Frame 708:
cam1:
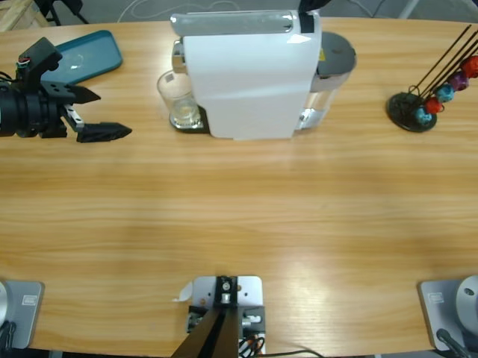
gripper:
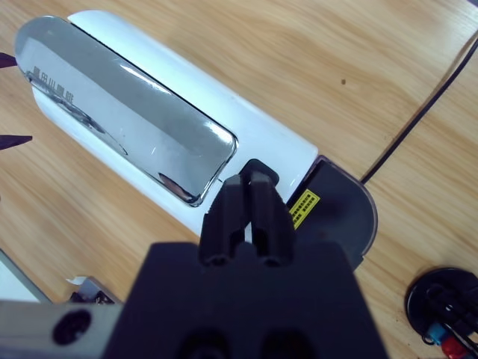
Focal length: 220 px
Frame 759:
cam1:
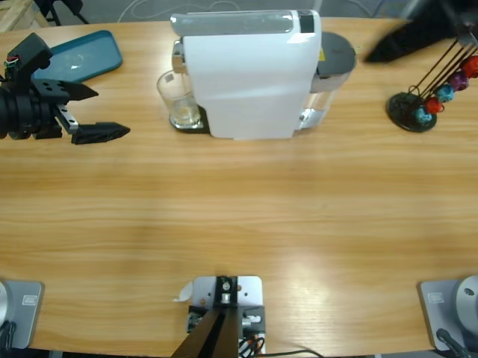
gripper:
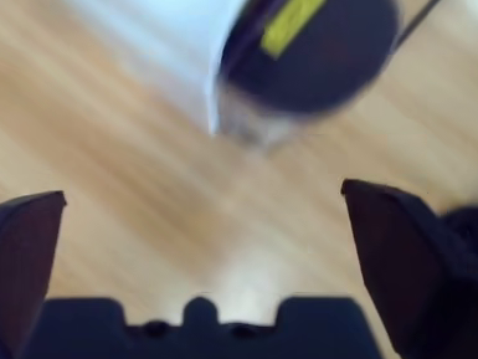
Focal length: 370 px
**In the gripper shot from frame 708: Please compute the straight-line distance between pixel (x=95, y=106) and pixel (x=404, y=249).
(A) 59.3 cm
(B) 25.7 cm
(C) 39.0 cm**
(C) 39.0 cm

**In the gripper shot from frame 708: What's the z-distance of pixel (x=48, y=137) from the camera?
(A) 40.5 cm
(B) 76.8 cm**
(A) 40.5 cm

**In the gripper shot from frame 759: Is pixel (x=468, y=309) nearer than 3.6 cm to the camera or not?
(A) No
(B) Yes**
(A) No

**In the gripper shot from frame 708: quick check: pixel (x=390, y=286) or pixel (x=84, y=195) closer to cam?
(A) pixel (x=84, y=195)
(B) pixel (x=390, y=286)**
(B) pixel (x=390, y=286)

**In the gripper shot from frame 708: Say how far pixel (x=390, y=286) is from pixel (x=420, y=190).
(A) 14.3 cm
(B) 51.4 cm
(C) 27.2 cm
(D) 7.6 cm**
(A) 14.3 cm

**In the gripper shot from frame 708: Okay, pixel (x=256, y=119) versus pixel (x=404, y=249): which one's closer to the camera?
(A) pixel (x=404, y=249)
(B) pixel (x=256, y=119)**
(B) pixel (x=256, y=119)

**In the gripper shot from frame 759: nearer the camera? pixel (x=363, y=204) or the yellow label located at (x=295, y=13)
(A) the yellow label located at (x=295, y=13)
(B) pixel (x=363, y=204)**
(B) pixel (x=363, y=204)

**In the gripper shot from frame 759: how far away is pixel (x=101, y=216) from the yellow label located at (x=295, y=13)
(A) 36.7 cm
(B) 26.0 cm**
(B) 26.0 cm

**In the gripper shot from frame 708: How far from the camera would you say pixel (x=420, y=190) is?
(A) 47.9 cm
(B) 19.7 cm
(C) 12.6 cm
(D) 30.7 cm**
(D) 30.7 cm

